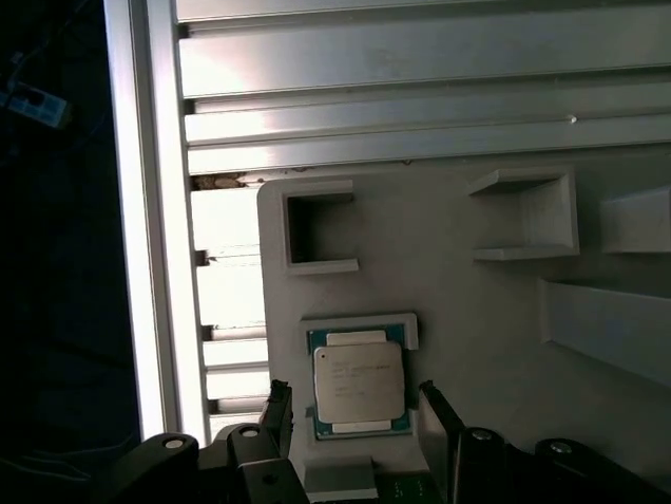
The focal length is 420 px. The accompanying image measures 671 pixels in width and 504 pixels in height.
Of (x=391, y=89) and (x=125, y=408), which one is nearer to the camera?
(x=391, y=89)

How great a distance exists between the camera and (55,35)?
1038 mm

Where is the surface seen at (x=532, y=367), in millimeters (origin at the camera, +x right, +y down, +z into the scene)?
(102, 60, 216)

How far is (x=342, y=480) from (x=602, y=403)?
0.465 feet

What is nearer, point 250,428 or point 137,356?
point 250,428

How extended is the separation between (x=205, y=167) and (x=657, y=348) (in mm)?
211

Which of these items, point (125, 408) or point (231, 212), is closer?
point (231, 212)

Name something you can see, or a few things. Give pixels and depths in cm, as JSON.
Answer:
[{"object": "tray", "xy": [473, 305], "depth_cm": 21.5}, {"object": "cpu", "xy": [359, 383], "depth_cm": 20.0}, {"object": "slatted table", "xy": [420, 94], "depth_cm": 22.1}]

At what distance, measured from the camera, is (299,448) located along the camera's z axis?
21.5 centimetres

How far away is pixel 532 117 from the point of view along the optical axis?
0.221m

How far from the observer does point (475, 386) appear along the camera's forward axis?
216 millimetres

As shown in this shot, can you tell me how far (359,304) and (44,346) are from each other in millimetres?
1143

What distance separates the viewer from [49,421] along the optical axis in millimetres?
1055

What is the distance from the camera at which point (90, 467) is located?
1.058 metres

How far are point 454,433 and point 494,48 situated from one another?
19.6cm

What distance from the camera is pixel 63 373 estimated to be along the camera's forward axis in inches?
41.33

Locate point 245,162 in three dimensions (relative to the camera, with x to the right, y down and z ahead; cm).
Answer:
(-4.8, -4.7, 22.1)

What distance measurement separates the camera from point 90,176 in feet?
3.409
